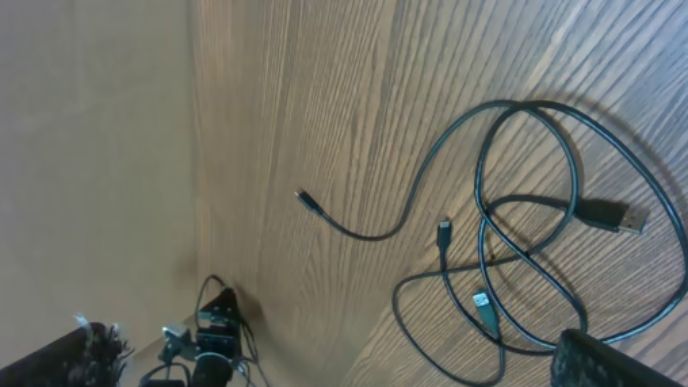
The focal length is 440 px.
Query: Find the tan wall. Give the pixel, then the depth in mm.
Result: (48, 110), 461 millimetres
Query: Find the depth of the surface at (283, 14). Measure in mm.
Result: I'd estimate 407 millimetres.
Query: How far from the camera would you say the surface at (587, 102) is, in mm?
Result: Looks like 271 millimetres.
